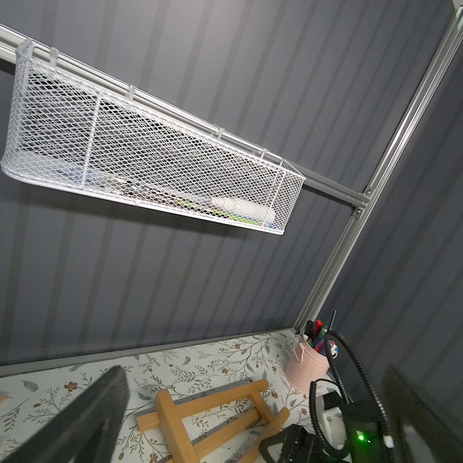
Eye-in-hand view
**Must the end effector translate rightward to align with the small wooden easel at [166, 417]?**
no

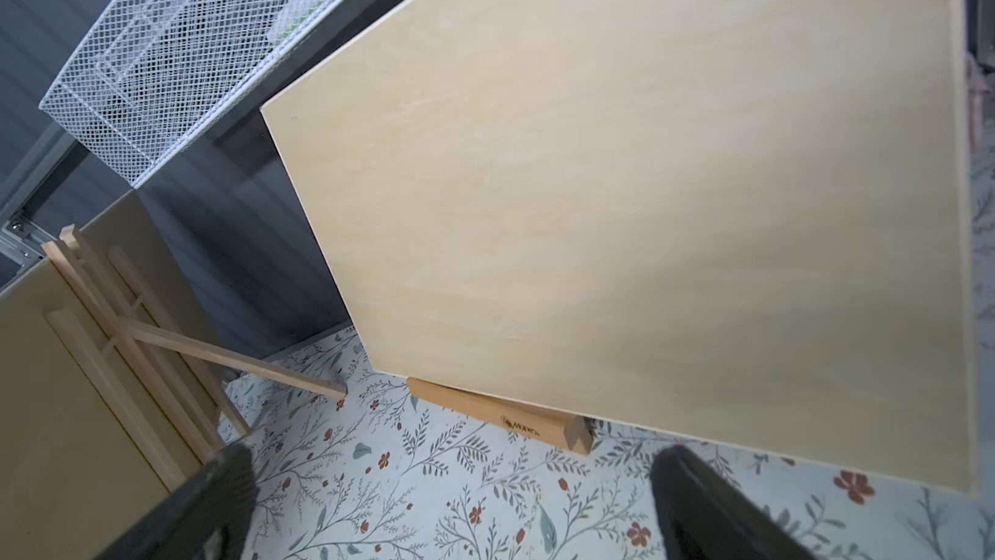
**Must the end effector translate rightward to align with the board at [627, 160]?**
yes

